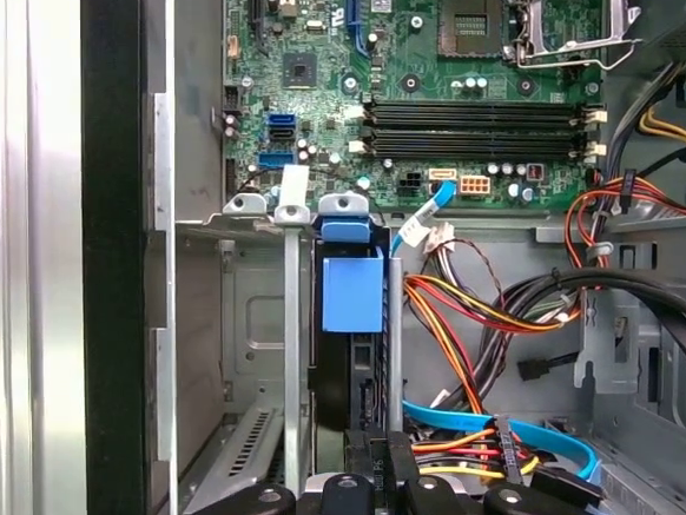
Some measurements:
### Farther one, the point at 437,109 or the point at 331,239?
point at 437,109

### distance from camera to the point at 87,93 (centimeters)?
14.8

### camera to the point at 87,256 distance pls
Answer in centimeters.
14.8

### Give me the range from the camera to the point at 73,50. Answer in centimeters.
32.5

